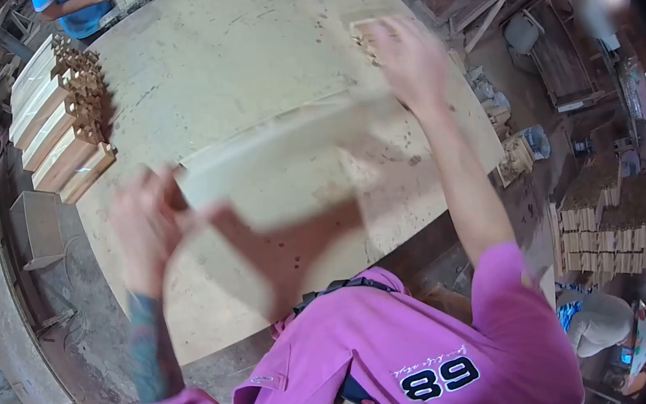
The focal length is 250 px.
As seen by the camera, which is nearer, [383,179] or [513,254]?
[513,254]

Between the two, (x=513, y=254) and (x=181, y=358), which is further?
(x=181, y=358)

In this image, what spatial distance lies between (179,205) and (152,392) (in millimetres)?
258

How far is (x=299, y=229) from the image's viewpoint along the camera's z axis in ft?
1.840

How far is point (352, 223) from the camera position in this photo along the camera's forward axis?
58.7cm

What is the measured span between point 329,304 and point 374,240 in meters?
0.230

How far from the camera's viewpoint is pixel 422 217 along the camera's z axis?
623 mm

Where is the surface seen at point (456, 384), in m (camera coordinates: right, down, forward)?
(0.113, 0.145, 0.144)

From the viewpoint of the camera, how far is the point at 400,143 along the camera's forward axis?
62.3 cm

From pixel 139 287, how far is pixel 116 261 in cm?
3.9

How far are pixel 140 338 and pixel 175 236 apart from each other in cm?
13.4

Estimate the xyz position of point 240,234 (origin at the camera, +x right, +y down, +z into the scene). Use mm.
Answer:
(-180, 71, 534)

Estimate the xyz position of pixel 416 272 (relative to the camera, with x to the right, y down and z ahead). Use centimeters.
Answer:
(63.3, 46.6, 156.5)

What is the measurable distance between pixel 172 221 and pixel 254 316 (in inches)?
15.28

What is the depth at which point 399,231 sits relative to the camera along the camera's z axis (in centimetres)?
60.7

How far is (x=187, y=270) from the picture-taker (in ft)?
1.690

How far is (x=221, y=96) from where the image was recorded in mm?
545

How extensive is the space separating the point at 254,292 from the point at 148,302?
34.1cm

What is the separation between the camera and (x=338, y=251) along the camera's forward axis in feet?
1.897

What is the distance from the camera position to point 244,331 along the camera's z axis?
1.737 feet
